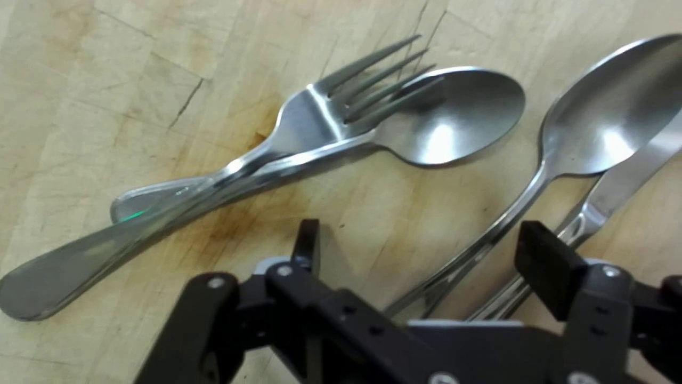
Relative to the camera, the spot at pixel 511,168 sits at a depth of 17.1 centimeters.
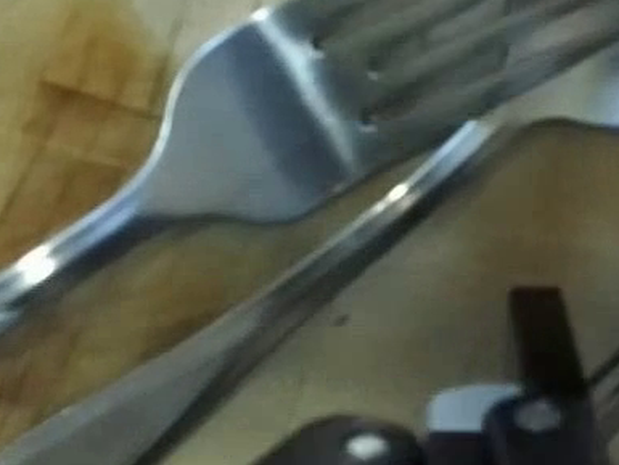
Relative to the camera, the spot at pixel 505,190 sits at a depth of 16.8 centimeters.
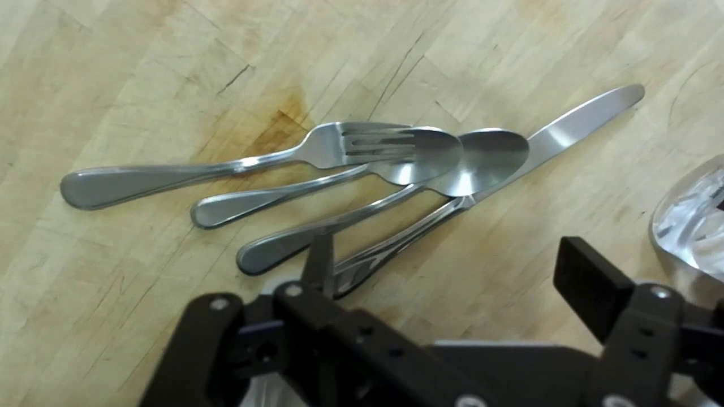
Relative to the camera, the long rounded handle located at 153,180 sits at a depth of 23.7 centimeters.
